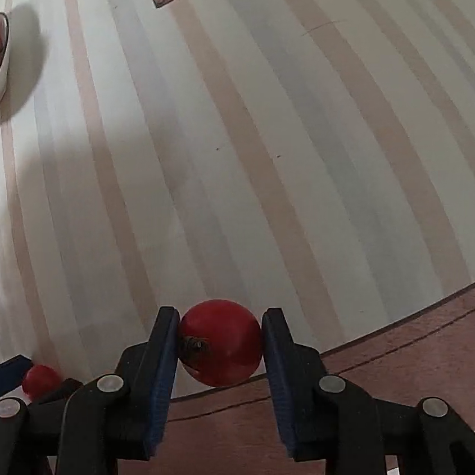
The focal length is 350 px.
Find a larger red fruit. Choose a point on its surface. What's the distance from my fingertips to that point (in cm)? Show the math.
Where the fingertips would meet: at (222, 325), depth ≈ 12.9 cm
Larger red fruit: at (219, 342), depth ≈ 10.8 cm
Ahead = object depth - fingertip depth = 10.8 - 12.9 = -2.1 cm
Right of the fingertips ≈ -0.1 cm
Down from the fingertips ≈ 0.0 cm
Straight-line distance = √(ahead² + right² + down²) = √((-2.1)² + (-0.1)² + 0.0²) = 2.1 cm
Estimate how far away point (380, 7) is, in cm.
15.8
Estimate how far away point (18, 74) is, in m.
0.239
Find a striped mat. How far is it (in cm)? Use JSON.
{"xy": [222, 127], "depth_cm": 17.6}
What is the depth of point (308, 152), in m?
0.162
